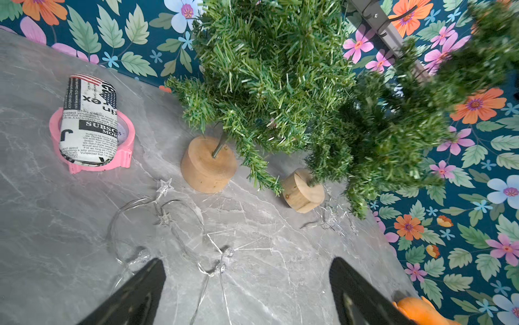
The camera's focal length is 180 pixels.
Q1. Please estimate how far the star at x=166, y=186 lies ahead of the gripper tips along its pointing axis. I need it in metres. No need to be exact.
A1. I'd say 0.22 m.

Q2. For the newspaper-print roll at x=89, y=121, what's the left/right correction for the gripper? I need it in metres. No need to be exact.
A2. It's 0.22 m left.

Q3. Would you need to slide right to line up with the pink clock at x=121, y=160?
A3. no

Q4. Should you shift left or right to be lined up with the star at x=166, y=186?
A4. Easy: left.

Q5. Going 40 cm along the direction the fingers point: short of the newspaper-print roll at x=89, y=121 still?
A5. no

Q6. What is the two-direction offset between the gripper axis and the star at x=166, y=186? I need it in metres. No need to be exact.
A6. Move 0.15 m left and 0.10 m down.

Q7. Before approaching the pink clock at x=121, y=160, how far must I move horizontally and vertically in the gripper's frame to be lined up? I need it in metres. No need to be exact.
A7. You'd move 0.22 m left and 0.05 m down.

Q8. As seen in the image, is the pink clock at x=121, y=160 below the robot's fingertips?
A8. No.

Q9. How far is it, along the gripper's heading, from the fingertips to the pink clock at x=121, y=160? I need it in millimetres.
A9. Still 212 mm.

